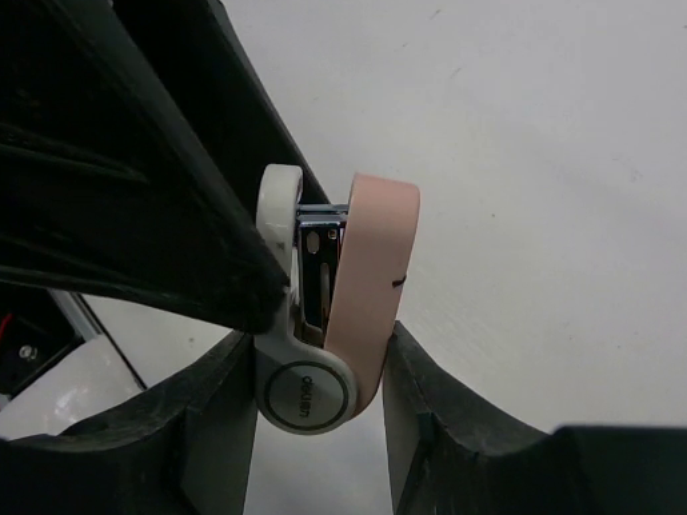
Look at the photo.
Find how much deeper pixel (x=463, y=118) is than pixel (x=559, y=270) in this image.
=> 8.3 cm
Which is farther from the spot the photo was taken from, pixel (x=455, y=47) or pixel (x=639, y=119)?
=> pixel (x=455, y=47)
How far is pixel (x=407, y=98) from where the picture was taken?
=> 48.6 cm
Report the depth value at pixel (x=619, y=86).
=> 45.9 cm
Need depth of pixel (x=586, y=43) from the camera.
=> 49.0 cm
